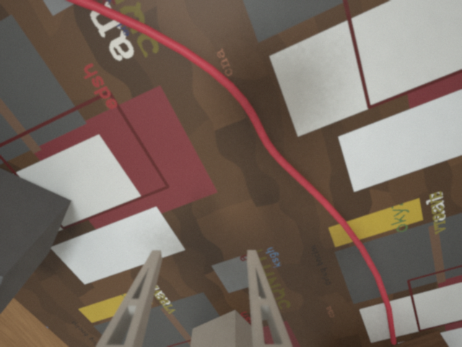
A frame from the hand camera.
Prompt: tcp to point <211, 279> along the approach axis, how far
A rough figure will do.
Response: 3 inches

Prompt: Distance and direction, both horizontal and vertical, from the gripper's aim to point <386, 267>? A rough figure will do.
Response: right: 5 inches / down: 4 inches

Prompt: Is point <17, 32> less than 3.1 inches from the gripper's fingertips?
Response: no

Prompt: I need the approach-axis distance from the fingertips to point <386, 267>. A rough figure will do.
Response: 3 inches

Prompt: Given the wrist camera frame, should the end effector be moved up or down to point directly at point <211, 279>?
Response: down

